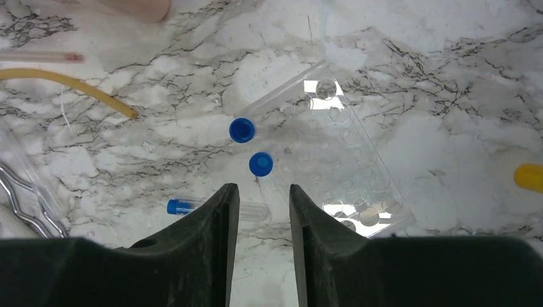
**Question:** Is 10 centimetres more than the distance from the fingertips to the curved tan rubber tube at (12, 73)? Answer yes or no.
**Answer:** no

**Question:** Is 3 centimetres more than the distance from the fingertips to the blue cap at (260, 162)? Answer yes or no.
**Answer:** yes

